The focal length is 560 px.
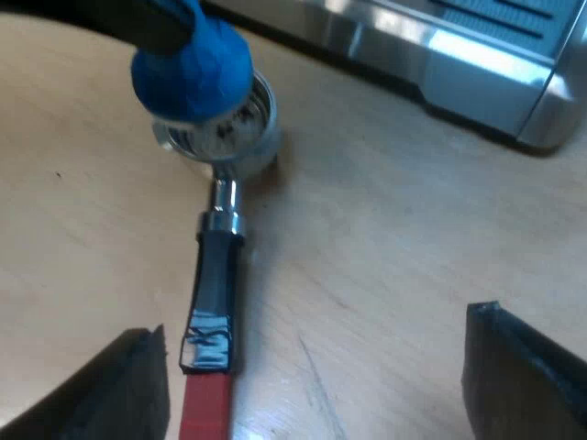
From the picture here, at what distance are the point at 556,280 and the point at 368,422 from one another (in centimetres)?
12.7

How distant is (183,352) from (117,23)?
0.513ft

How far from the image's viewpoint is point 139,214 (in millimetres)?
335

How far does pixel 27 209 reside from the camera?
0.340 metres

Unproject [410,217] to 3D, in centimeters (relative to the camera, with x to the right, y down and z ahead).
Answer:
(6.3, -0.7, 32.6)

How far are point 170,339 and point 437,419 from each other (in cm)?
14.5

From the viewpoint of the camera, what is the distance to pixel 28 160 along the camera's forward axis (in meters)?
0.354

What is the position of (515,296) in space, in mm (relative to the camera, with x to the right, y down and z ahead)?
(115, 36, 304)

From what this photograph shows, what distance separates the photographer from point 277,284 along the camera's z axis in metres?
0.313

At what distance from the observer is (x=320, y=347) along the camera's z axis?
0.976 feet

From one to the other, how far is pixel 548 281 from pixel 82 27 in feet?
0.841

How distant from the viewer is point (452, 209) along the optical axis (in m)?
0.326

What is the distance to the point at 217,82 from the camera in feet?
0.740

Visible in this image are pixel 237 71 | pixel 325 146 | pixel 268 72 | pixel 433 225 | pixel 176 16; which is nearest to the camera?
pixel 176 16

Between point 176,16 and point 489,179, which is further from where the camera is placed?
point 489,179

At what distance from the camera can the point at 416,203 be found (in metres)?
0.329

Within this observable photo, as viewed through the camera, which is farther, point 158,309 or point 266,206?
point 266,206

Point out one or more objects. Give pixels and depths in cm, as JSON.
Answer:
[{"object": "holder", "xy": [240, 123], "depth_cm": 30.4}, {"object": "blue tamper", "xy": [193, 66], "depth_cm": 21.7}]
